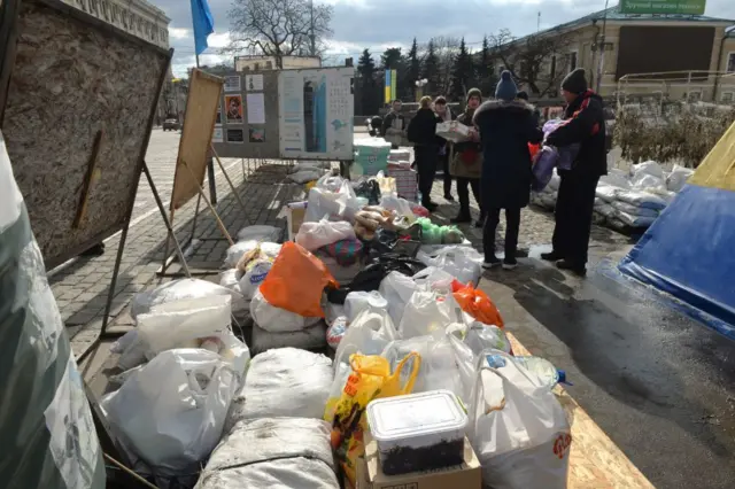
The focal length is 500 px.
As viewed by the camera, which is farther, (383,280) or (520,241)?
(520,241)

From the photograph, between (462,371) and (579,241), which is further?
(579,241)

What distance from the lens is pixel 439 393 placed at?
2.00 meters

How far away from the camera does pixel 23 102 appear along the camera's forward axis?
2.07m

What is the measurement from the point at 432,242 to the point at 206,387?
2883 mm

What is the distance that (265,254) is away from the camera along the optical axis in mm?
4133

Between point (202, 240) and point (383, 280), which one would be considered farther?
point (202, 240)

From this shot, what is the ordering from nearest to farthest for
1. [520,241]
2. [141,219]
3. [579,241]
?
1. [579,241]
2. [520,241]
3. [141,219]

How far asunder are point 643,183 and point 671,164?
301cm

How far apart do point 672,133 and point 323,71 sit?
662 cm

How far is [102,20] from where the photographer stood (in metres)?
2.45

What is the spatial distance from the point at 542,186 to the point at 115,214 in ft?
12.8

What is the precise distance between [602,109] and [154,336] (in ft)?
14.0

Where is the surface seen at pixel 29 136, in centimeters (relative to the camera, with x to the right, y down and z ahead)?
(-146, -47, 215)

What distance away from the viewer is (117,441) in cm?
214

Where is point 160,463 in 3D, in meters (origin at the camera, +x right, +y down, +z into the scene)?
(-0.88, 0.93, 2.13)

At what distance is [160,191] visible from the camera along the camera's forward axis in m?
9.99

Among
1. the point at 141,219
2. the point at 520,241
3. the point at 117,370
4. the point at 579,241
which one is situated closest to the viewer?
the point at 117,370

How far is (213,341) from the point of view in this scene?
280cm

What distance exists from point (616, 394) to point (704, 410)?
1.54 ft

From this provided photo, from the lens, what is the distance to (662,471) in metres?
2.42

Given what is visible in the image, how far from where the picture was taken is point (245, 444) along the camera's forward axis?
1.96 meters

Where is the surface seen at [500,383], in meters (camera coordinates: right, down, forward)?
(0.54, 0.57, 2.05)
